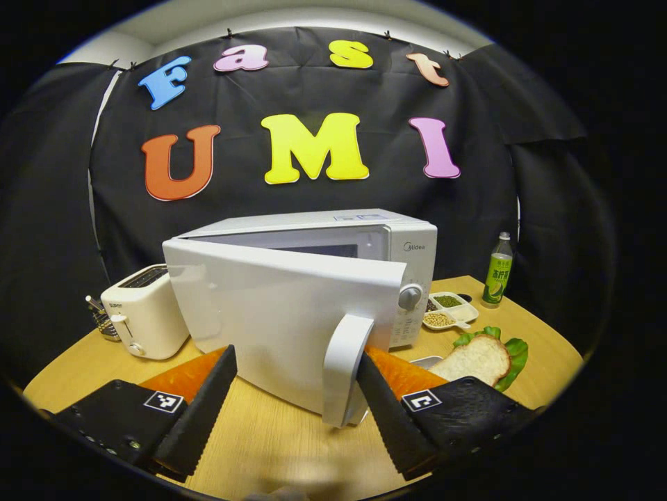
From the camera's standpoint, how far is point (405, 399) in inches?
2.81

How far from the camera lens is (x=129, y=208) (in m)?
0.49

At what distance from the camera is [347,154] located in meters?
0.64

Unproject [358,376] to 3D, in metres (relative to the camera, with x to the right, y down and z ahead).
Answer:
(0.019, 0.092, 0.123)

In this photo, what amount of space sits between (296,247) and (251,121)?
57.8 cm

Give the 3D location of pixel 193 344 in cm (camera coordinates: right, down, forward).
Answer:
(-26.4, 20.9, 33.2)

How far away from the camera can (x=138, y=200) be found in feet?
1.64

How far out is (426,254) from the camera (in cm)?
28.6

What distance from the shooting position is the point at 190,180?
55.2cm

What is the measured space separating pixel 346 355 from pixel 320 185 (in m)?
0.61

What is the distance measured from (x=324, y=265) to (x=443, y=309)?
0.42 meters

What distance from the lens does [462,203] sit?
719mm

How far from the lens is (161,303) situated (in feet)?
0.92

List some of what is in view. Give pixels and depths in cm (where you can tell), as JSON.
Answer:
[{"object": "wooden table", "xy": [272, 438]}, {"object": "microwave", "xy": [397, 243], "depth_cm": 28.0}]

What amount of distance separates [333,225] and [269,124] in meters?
0.55

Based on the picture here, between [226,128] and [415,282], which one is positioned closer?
[415,282]

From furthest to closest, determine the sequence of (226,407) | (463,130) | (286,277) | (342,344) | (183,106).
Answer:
1. (463,130)
2. (183,106)
3. (226,407)
4. (286,277)
5. (342,344)

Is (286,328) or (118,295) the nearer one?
(286,328)
